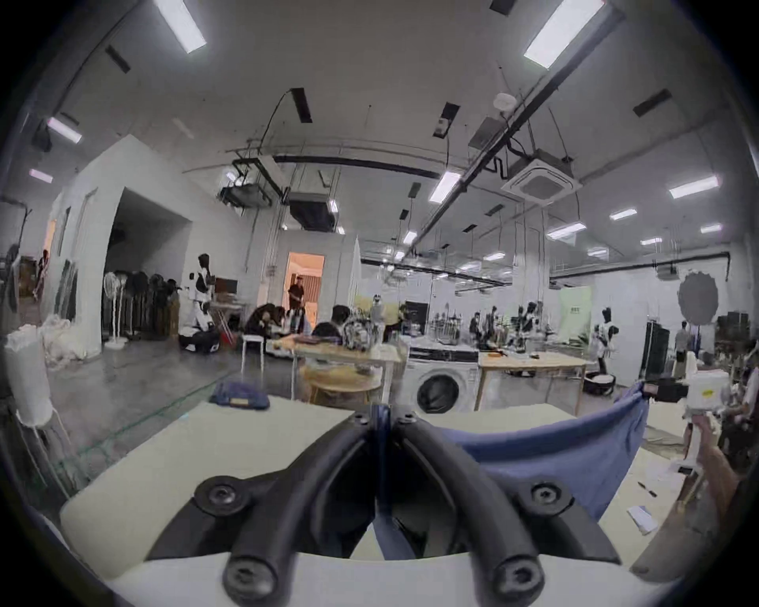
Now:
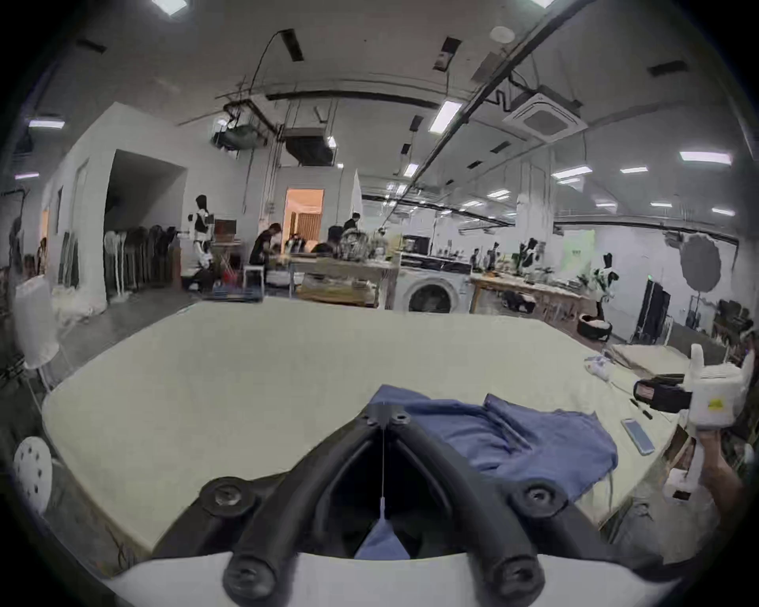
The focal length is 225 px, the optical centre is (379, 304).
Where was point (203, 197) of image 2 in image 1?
[206, 256]
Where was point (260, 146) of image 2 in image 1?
[265, 207]
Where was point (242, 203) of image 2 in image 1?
[244, 263]
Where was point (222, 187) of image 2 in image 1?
[225, 245]
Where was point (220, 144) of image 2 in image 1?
[226, 200]
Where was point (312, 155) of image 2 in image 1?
[315, 220]
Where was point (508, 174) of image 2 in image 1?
[503, 236]
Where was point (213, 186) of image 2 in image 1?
[217, 242]
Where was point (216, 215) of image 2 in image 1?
[217, 275]
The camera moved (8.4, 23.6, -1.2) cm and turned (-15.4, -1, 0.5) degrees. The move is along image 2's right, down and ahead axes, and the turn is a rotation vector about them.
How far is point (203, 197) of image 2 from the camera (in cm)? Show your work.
Match in image 1: (206, 256)
Lens distortion: too large to triangulate
Depth: about 261.5 cm
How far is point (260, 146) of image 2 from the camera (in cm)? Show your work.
Match in image 1: (265, 207)
Lens distortion: too large to triangulate
Depth: about 443.9 cm
